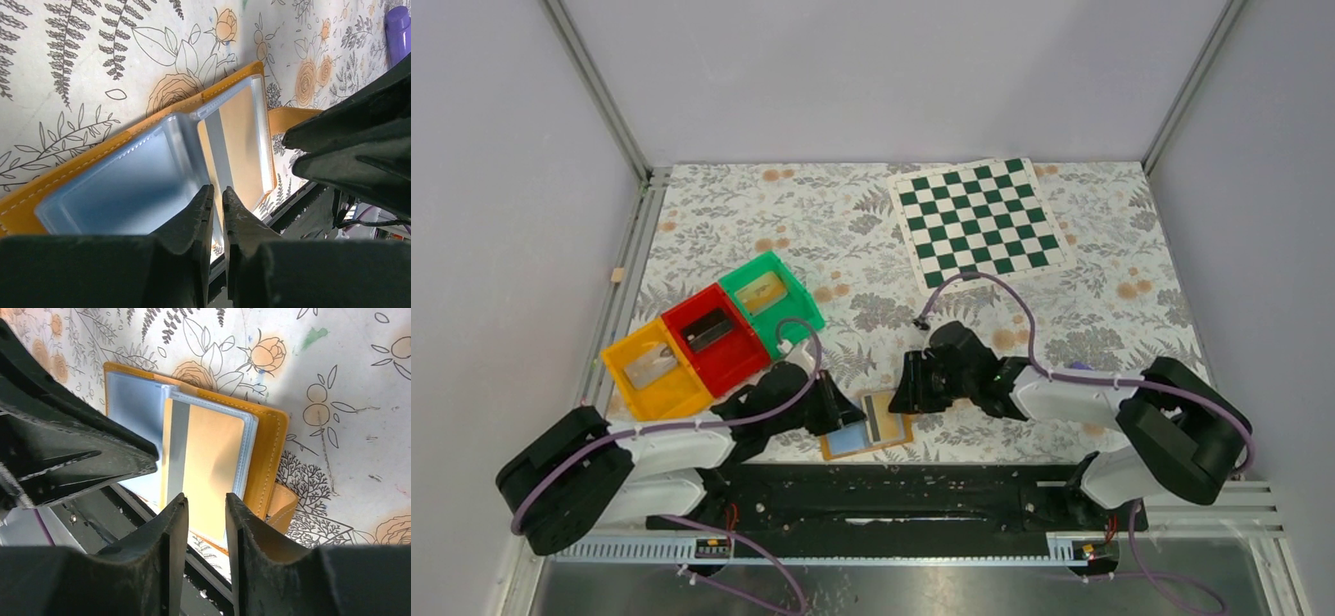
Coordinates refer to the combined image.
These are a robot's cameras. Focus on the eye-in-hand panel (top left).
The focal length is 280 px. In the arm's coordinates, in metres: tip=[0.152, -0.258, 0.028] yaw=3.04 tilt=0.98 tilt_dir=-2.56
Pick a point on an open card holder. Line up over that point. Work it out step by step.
Open card holder: pixel (92, 168)
Where the gripper would land: (191, 182)
Offset right in the image ≈ -0.057 m
Offset up in the image ≈ 0.026 m
Image right, in the arm's axes = (cos(yaw), sin(yaw)) = (cos(3.04), sin(3.04)) = (-0.995, 0.101)
Image up, in the arm's axes = (-sin(yaw), cos(yaw)) = (-0.101, -0.995)
Move = offset right × image right + offset up × image up = -0.057 × (-0.995, 0.101) + 0.026 × (-0.101, -0.995) = (0.054, -0.032) m
New position = tip + move = (0.152, -0.258) + (0.054, -0.032) = (0.206, -0.290) m
Distance to move = √(0.054² + (-0.032)²) = 0.063 m
Lined up before moving (within 0.02 m)? 0.063 ≥ 0.02, so no
